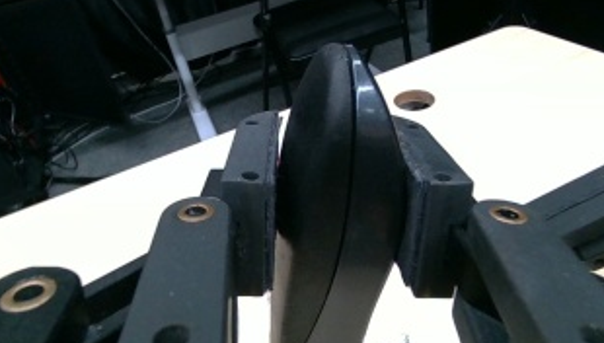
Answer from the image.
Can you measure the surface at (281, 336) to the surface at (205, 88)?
2013 mm
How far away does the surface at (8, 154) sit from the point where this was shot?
1427 mm
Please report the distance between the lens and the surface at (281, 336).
103 mm
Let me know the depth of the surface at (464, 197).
80 mm
